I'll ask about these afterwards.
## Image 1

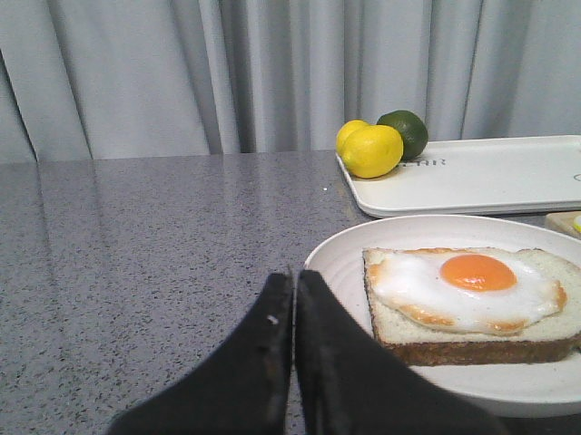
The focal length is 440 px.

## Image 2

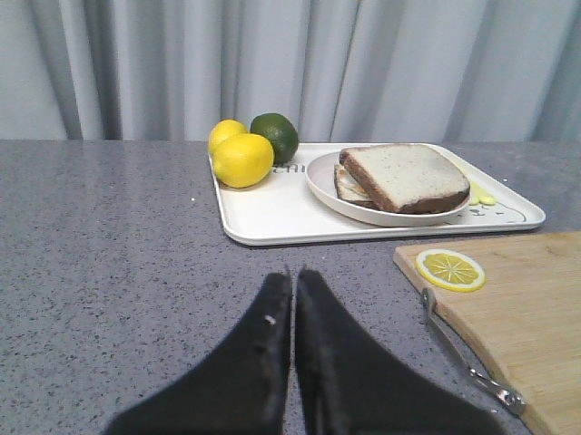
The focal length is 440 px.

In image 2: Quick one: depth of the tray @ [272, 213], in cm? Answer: 49.2 cm
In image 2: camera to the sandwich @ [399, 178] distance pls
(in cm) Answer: 49.3 cm
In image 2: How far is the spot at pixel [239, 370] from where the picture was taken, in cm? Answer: 7.2 cm
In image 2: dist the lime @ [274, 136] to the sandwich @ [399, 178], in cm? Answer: 17.9 cm
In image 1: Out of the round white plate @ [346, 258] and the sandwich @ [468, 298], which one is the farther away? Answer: the round white plate
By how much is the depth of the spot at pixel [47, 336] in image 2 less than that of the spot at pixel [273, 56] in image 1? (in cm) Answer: 38.3 cm
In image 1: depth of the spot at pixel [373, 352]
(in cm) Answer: 7.8 cm
